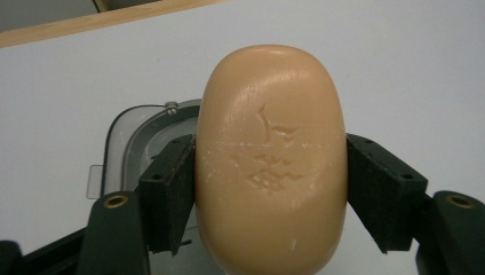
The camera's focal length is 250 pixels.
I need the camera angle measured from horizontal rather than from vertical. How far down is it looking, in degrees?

57°

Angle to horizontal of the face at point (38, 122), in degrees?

0°

